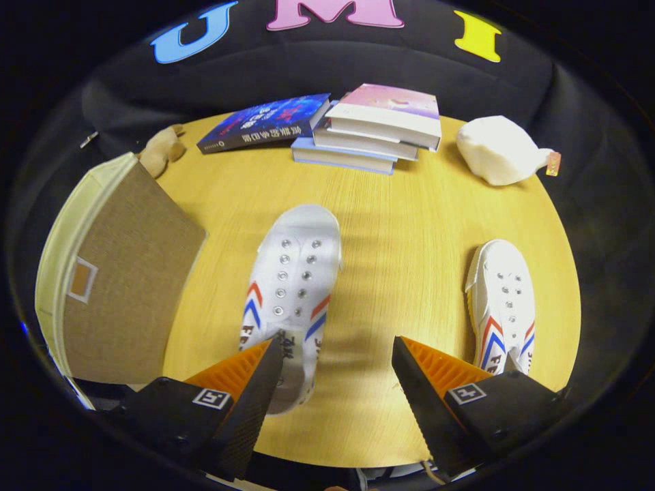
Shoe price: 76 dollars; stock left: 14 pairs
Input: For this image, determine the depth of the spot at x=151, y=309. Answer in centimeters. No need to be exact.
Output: Approximately 19cm.
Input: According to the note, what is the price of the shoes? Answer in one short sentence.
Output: The shoes cost 76 dollars.
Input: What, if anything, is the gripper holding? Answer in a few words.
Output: Nothing, the jaws are open
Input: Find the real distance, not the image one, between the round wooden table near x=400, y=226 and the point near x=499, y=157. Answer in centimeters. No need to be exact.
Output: Approximately 22cm.
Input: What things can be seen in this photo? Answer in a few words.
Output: Two white shoes, books, a fabric box, soft items, colourful letters
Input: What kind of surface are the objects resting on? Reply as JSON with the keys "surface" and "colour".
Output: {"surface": "wooden tabletop", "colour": "light yellow-brown"}
